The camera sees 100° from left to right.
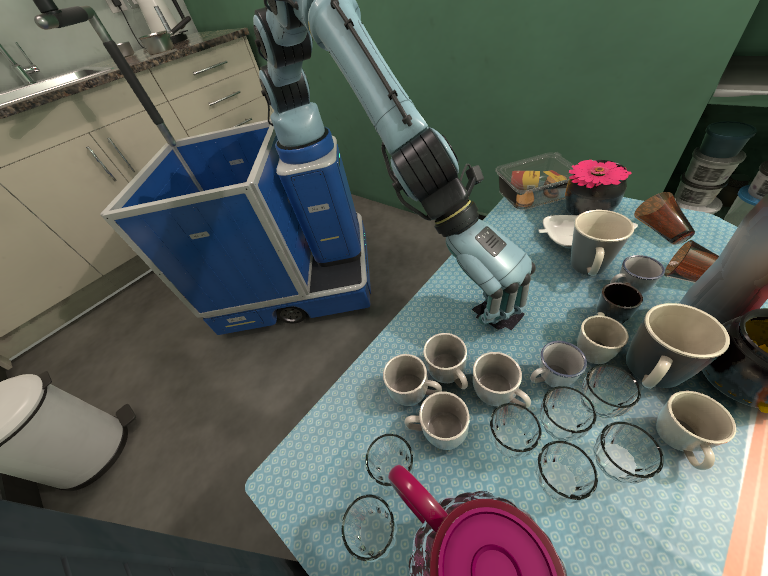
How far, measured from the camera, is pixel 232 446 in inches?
44.16

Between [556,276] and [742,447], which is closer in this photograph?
[742,447]

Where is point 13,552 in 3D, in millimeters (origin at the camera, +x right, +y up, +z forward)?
(-160, -114, 140)

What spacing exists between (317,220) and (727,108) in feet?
4.640

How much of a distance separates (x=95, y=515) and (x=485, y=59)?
1.998 meters

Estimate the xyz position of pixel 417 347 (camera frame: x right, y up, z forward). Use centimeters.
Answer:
(5.6, -10.0, 54.6)

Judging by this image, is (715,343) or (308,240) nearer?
(715,343)

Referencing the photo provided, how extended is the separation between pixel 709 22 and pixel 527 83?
0.440 meters

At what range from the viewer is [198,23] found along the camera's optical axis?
6.673 feet

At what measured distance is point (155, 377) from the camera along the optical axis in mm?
1384

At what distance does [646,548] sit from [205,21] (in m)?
2.852

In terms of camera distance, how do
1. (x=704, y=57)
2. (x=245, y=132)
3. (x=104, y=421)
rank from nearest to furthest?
(x=704, y=57) < (x=104, y=421) < (x=245, y=132)

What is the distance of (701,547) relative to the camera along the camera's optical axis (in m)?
0.329

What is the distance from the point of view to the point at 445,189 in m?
0.447

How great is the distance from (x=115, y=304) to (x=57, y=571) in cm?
209.3

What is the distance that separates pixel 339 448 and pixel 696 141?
1548 mm

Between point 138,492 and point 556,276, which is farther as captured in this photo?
point 138,492

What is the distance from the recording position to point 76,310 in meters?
1.733

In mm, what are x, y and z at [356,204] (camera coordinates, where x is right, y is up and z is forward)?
(-175, 531, 2063)

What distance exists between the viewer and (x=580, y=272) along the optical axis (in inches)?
23.18

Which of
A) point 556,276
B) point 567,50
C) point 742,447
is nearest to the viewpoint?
point 742,447

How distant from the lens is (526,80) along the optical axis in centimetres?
109.6

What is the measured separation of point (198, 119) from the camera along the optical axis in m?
1.776
